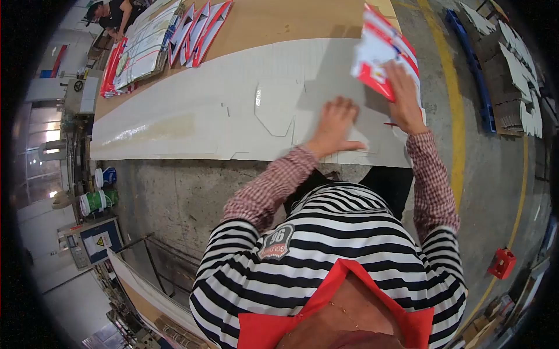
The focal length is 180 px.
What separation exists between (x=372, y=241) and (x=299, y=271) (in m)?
0.100

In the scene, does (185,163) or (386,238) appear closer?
(386,238)

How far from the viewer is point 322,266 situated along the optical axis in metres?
0.189

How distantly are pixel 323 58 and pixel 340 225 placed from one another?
436 millimetres

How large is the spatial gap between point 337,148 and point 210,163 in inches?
49.66

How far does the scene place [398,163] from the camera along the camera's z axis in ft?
1.389

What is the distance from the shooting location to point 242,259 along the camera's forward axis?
0.216 meters

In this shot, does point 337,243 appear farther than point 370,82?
No

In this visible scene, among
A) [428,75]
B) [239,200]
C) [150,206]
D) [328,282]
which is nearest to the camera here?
[328,282]

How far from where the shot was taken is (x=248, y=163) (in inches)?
51.12

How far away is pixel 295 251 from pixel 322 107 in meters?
0.356

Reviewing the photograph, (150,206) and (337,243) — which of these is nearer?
(337,243)

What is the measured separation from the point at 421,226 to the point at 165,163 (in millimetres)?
2096

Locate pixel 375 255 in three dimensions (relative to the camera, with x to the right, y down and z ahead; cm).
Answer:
(10.5, 9.8, 18.7)

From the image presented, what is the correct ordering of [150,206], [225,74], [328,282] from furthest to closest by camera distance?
1. [150,206]
2. [225,74]
3. [328,282]

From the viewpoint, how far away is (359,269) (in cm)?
17.4

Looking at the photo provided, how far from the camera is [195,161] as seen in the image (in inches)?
57.19

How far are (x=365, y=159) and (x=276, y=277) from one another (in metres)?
0.362

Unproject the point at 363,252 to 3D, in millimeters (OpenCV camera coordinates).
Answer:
(91, 94, 194)

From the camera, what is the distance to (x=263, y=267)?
200 millimetres

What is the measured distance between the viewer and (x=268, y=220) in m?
0.388

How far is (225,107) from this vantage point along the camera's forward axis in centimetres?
50.8

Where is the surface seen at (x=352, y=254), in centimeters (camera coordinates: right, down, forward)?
(7.7, 9.7, 19.5)
